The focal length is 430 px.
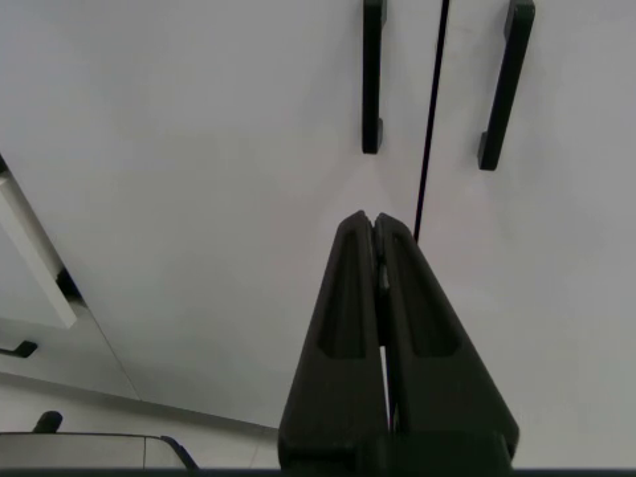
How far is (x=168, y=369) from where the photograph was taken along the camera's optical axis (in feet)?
1.947

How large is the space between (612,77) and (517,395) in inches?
13.33

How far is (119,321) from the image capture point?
54.9 cm

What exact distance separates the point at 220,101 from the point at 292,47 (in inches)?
2.78

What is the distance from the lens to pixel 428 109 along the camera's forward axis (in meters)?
0.285

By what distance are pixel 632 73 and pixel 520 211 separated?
0.111m

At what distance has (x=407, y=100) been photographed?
0.285 meters

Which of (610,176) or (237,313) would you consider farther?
(237,313)

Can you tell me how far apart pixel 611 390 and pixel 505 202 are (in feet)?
0.834

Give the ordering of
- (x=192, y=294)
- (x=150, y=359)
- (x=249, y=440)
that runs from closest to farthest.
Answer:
(x=192, y=294) < (x=150, y=359) < (x=249, y=440)

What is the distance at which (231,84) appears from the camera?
30.9 centimetres

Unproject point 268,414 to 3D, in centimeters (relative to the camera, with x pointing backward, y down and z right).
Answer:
(-60.7, 24.5, -6.8)

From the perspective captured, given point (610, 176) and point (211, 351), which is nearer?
point (610, 176)

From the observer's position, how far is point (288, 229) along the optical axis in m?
0.382

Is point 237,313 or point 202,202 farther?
point 237,313

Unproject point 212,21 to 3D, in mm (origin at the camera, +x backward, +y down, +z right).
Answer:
(-285, -141, -68)

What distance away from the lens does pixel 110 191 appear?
40.8cm

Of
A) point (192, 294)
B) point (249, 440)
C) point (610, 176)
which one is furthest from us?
point (249, 440)

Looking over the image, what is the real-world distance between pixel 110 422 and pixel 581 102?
0.823 m

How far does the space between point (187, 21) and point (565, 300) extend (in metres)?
0.361

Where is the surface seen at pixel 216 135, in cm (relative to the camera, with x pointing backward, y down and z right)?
(-34.0, -7.9, -7.8)

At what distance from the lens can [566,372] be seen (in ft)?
1.350

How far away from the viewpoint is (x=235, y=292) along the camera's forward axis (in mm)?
455
